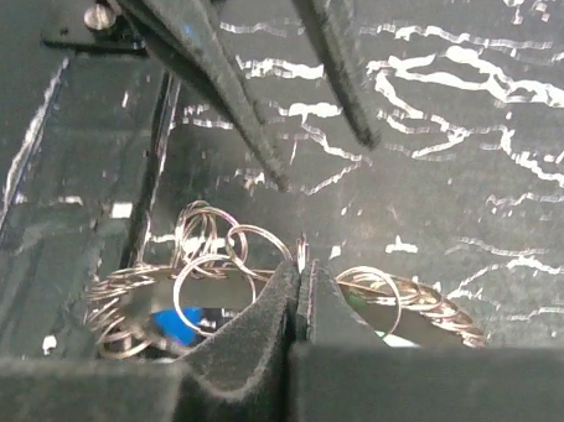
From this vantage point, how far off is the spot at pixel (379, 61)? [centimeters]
35.3 cm, roughly.
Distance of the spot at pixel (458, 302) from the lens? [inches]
Estimated at 10.3 in.
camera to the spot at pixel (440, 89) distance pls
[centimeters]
About 34.0 cm.
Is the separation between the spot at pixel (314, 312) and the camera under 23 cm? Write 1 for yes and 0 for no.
1
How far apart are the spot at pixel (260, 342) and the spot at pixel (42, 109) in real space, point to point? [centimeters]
Somewhere around 28.4 cm.
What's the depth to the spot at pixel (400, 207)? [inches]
It's about 11.5 in away.
